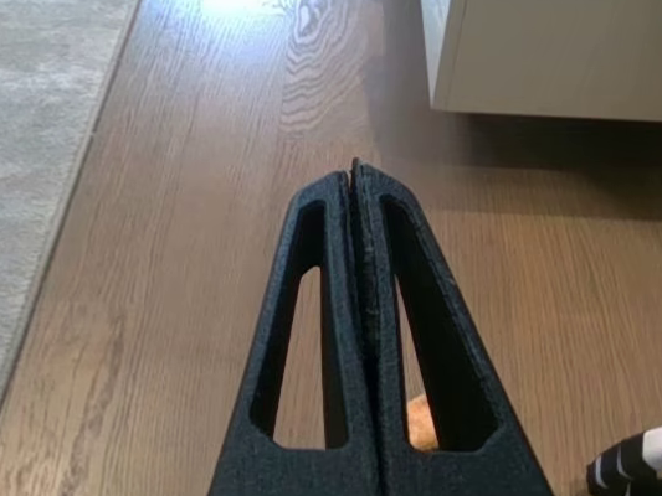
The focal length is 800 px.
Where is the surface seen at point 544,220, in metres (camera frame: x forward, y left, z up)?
(1.070, -0.277, 0.038)

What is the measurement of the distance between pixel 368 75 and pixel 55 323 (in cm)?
62.5

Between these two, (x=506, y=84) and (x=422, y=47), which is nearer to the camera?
(x=506, y=84)

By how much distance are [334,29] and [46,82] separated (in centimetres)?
47.8

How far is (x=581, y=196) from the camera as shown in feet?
3.634

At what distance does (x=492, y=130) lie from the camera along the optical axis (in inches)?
46.93

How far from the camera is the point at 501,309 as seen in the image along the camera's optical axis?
96.7 cm

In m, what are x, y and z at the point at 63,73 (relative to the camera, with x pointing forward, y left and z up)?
(1.206, 0.423, 0.273)

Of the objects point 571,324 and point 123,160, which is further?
point 123,160

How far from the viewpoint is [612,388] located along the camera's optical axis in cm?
90.6

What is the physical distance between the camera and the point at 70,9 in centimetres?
131.7

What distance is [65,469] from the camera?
80.0 centimetres

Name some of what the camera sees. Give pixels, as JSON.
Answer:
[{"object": "bare floor", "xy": [258, 249]}]

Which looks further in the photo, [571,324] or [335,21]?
[335,21]

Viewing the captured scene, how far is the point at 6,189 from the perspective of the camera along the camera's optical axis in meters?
1.037

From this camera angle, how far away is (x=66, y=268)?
96.4cm

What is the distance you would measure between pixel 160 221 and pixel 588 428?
22.42 inches

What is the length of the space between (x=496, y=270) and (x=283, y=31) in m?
0.574
